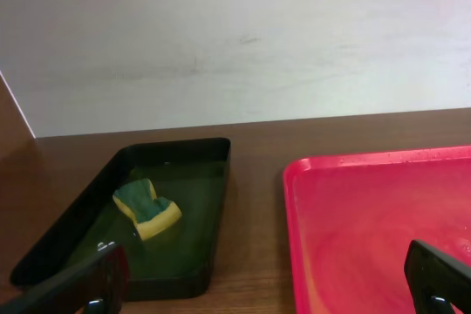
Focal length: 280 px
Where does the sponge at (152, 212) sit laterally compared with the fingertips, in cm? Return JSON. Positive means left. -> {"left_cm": 14.0}
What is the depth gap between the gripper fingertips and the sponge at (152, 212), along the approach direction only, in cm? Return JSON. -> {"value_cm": 20.6}
